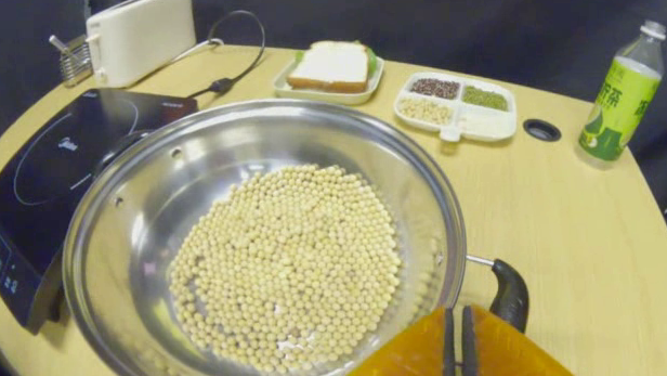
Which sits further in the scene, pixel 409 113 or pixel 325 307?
pixel 409 113

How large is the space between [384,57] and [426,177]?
0.543 m

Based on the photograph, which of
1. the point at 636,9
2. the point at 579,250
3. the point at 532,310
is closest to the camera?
the point at 532,310

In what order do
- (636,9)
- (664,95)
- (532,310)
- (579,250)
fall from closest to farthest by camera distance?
1. (532,310)
2. (579,250)
3. (636,9)
4. (664,95)

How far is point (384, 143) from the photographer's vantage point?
0.866 ft

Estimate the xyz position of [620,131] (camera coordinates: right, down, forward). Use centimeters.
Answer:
(31.3, -7.3, 28.6)

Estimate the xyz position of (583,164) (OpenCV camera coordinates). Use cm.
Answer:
(29.7, -3.2, 34.2)

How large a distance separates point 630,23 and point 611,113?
378 mm

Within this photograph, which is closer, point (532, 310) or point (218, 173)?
point (532, 310)

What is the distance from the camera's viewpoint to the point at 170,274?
24.0cm

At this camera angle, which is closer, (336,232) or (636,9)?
(336,232)

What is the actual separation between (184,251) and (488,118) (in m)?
0.386

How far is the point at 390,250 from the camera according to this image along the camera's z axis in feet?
0.771

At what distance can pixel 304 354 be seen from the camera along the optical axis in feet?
0.623

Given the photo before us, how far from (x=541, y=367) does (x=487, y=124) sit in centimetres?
37.9

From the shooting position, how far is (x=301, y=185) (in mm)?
289

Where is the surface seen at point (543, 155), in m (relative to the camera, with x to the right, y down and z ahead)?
(0.248, -0.044, 0.362)

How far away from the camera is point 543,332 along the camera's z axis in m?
0.197

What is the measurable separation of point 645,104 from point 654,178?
1.776 feet

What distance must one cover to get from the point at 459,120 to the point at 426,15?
34.1 cm

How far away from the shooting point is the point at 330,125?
290 millimetres

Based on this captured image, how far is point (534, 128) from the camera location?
408 millimetres

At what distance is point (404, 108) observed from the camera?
43.4 centimetres
